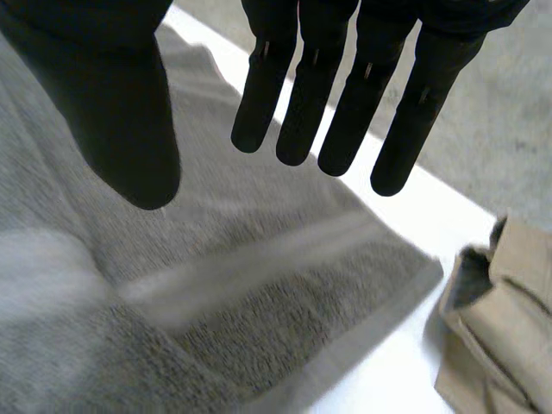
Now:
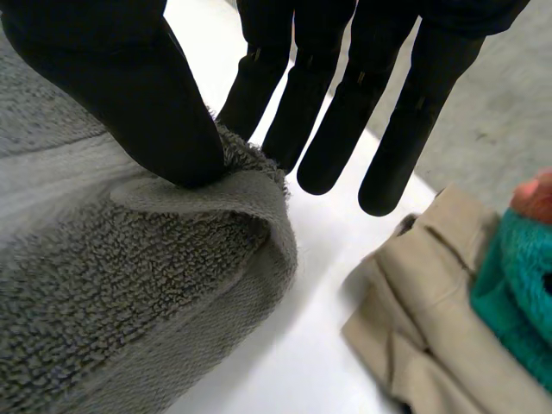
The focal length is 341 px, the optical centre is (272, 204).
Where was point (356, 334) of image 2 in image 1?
[450, 389]
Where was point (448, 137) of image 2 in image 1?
[486, 150]
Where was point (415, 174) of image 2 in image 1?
[456, 190]
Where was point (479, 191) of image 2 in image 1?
[527, 200]
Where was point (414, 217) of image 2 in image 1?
[474, 249]
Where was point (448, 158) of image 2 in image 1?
[489, 170]
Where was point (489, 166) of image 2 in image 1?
[533, 174]
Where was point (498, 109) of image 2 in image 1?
[535, 117]
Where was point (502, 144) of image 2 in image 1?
[544, 151]
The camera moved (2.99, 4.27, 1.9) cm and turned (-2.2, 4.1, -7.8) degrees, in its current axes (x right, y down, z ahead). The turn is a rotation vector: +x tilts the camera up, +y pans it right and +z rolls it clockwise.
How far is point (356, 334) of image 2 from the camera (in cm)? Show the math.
Same point in image 1: (450, 389)
Lens distortion: small
With the camera's turn undone = (450, 389) rotated by (2.2, -4.1, 7.8) degrees = (393, 387)
Parallax in y = 387 - 334 = 53 px
Pixels from centre = 387 - 204 = 183 px
Depth = (focal length · move down - pixels from centre · move ahead) / parallax = (341 · 4.27 - 183 · 1.9) / 53 = (1456.07 - 347.7) / 53 = 1108.37 / 53 = 20.9 cm
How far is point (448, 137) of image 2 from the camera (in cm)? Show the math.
Same point in image 1: (486, 150)
Lens distortion: small
With the camera's turn undone = (486, 150) rotated by (2.2, -4.1, 7.8) degrees = (460, 166)
Parallax in y = 166 - 137 = 29 px
Pixels from centre = 166 - 204 = -38 px
Depth = (focal length · move down - pixels from centre · move ahead) / parallax = (341 · 4.27 - (-38) · 1.9) / 29 = (1456.07 - (-72.2)) / 29 = 1528.27 / 29 = 52.7 cm
